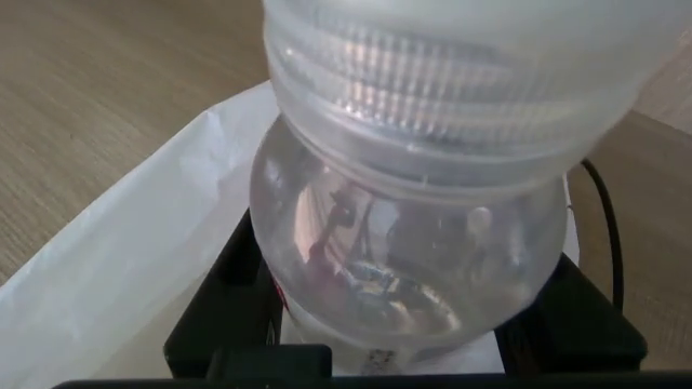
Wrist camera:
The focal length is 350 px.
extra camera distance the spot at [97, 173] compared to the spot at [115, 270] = 4.5cm.
